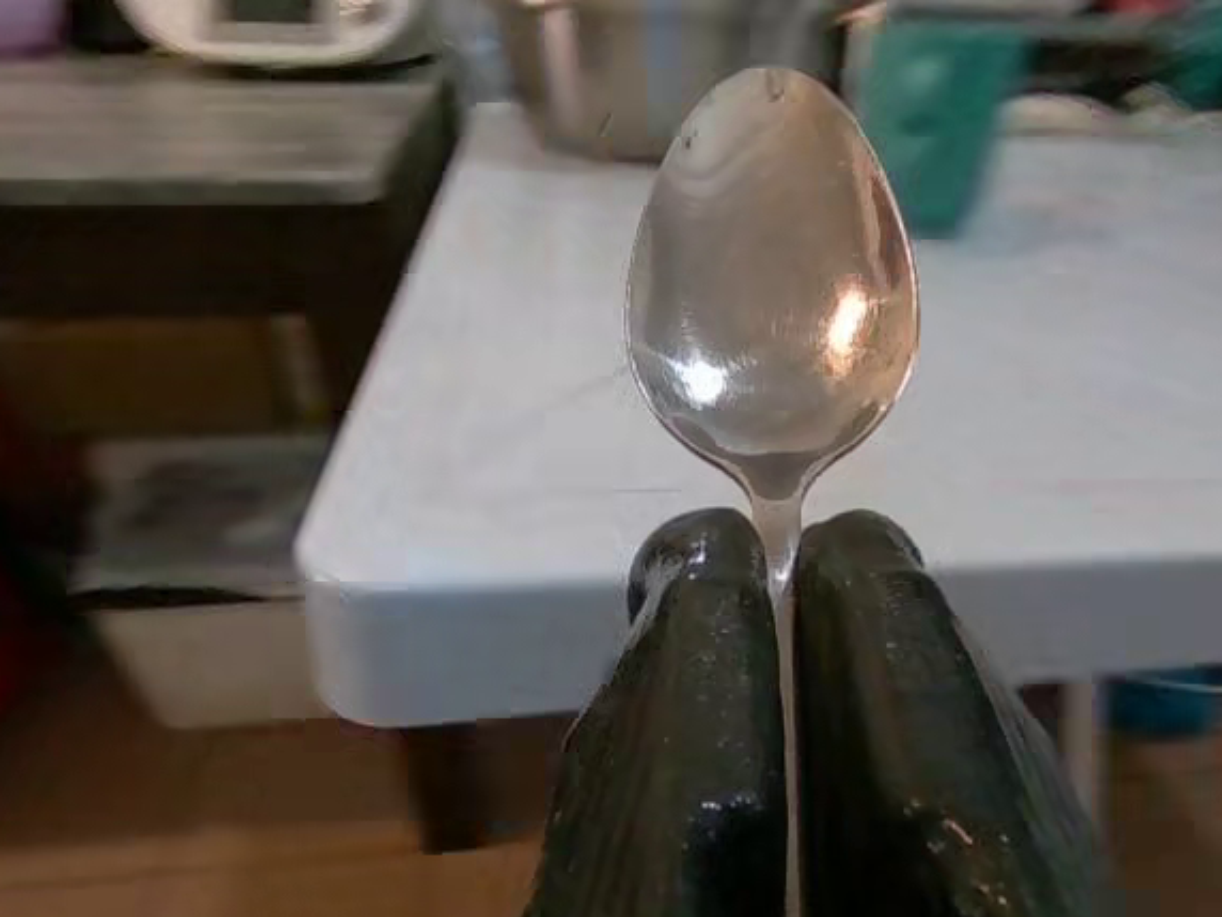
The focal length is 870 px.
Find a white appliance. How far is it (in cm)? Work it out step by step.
Pixel: (257, 33)
Opposite edges: (144, 34), (434, 34)
Size in the image = 434 - 144 = 290 px
True size ≈ 26.0 cm
Depth = focal length · true size / size in the image = 870 · 26.0 / 290 = 78.0 cm
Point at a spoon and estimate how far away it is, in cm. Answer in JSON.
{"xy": [774, 289], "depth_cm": 11.4}
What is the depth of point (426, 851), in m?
0.916
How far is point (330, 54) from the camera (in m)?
0.802
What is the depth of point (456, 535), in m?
0.201
